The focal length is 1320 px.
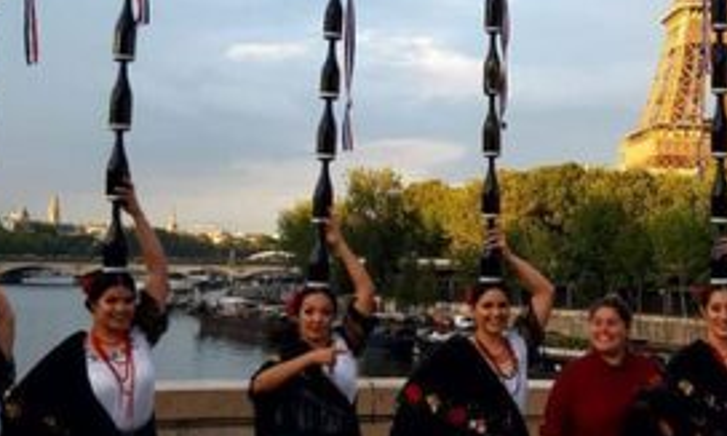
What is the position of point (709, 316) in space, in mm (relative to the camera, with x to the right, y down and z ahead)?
(1702, 492, 6418)

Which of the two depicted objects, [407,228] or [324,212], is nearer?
[324,212]

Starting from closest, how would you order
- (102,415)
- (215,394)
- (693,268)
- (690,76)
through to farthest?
(102,415)
(215,394)
(693,268)
(690,76)

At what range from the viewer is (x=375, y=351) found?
191ft

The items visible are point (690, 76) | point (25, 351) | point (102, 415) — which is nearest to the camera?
point (102, 415)

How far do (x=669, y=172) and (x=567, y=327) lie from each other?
1844cm

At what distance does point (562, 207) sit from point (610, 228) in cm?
1355

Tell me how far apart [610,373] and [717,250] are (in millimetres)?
896

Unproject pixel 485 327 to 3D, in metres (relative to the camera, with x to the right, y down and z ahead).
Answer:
(0.59, 0.53, 6.42)

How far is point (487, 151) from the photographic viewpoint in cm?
748

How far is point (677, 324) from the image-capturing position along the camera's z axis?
191 ft

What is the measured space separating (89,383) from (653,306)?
216 feet

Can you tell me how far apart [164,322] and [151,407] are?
40cm

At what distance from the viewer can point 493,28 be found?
7619 mm

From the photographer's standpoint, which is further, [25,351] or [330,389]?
[25,351]

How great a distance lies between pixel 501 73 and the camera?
24.5 ft

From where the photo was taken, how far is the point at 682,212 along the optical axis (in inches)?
2233

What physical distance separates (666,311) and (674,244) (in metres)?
10.4

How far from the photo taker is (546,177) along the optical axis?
76037 millimetres

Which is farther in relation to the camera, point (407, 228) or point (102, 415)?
point (407, 228)

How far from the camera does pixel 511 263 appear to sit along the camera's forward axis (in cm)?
705

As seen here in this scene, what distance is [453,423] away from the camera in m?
6.39

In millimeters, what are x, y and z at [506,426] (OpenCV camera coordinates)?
(690, 999, 6392)
